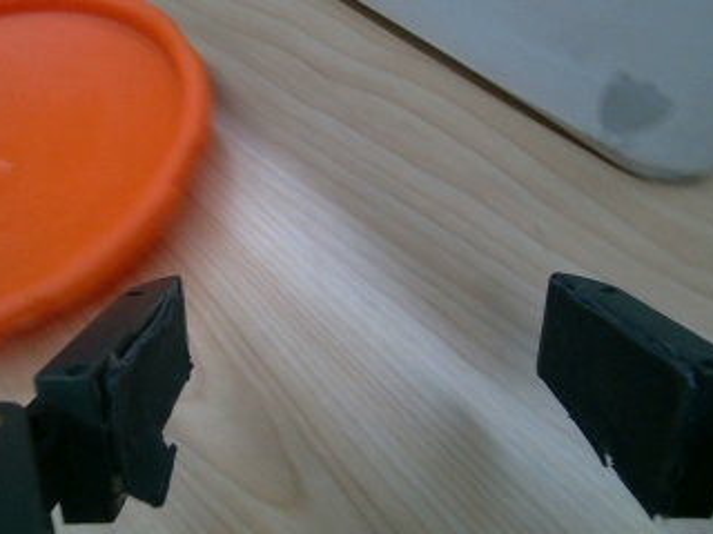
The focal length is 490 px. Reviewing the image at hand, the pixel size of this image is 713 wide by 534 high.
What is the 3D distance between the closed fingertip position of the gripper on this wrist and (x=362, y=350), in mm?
25

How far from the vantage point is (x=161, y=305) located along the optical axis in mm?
82

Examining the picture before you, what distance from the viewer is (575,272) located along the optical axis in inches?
5.68

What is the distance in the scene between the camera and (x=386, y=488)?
0.380ft

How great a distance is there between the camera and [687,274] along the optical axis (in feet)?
0.47

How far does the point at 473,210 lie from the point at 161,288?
0.10 m

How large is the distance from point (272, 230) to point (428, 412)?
2.76 inches

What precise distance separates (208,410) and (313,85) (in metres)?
0.12

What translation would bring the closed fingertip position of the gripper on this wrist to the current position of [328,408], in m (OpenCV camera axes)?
(-0.008, 0.030, 0.011)

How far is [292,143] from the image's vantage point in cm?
16.6

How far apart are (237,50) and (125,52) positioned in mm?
42

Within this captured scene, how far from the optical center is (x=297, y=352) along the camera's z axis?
0.429 ft

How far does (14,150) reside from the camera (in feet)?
0.52

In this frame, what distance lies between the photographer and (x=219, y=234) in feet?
0.48

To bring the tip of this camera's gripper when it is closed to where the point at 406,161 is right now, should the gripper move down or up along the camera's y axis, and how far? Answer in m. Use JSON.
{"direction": "up", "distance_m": 0.042}

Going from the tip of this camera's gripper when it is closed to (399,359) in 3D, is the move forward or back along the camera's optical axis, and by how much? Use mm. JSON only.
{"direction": "forward", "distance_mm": 18}

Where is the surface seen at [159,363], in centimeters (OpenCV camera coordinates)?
(-3.3, 1.6, 7.8)

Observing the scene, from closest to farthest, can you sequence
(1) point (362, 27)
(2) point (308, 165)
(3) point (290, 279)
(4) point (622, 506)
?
(4) point (622, 506) < (3) point (290, 279) < (2) point (308, 165) < (1) point (362, 27)

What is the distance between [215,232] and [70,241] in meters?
0.04

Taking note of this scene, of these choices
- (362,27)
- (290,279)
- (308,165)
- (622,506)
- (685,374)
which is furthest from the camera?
(362,27)

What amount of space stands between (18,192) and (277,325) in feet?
0.32

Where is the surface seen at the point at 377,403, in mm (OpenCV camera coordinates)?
(5, 35, 125)

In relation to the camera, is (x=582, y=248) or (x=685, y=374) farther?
(x=582, y=248)

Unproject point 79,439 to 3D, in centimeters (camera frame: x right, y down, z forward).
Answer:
(-3.6, 2.3, 6.1)

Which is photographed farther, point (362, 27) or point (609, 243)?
point (362, 27)

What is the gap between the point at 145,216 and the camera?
128mm

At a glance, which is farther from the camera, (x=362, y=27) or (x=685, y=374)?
(x=362, y=27)
